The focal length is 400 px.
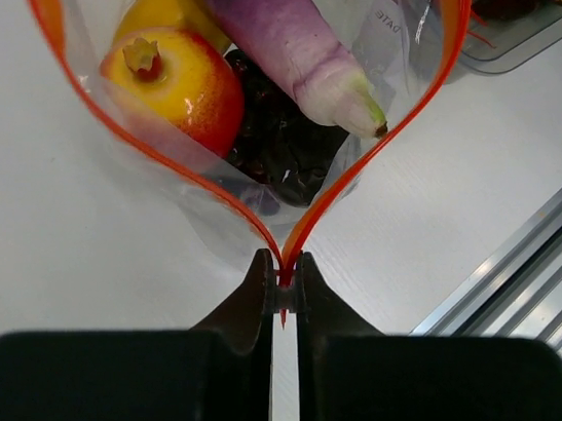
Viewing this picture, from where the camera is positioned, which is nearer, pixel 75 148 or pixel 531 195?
pixel 75 148

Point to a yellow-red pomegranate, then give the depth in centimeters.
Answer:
[172, 78], 18.2 centimeters

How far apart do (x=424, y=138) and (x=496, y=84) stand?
101mm

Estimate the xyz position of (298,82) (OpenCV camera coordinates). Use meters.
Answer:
(0.007, -0.054, 0.168)

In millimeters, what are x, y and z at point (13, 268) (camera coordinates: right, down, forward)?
(-201, 44, 306)

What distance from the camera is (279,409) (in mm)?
317

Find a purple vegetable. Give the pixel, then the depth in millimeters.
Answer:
[284, 33], 170 millimeters

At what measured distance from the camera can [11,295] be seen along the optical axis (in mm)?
303

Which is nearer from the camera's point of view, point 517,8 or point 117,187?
point 117,187

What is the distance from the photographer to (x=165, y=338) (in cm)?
4.0

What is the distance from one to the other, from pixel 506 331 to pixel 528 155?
0.559ft

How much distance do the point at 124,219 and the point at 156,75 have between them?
0.561 ft

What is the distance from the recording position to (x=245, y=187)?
26.8 cm

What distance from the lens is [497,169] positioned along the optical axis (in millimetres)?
374

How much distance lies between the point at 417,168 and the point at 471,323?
0.148 metres

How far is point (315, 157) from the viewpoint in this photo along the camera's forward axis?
0.245m

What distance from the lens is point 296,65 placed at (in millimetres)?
168

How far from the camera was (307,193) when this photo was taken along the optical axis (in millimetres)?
248

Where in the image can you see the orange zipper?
(376, 151)

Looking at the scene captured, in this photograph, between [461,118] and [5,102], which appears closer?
[5,102]
